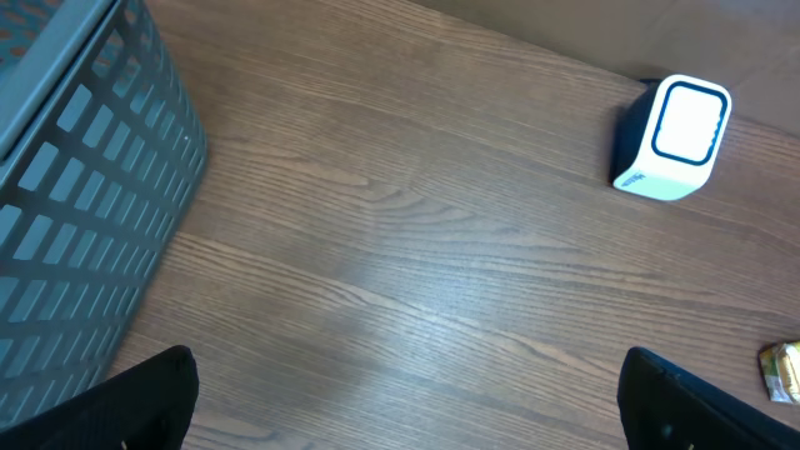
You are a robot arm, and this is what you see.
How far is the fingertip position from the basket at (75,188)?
25.0 centimeters

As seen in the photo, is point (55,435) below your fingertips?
yes

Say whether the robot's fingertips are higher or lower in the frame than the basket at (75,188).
lower

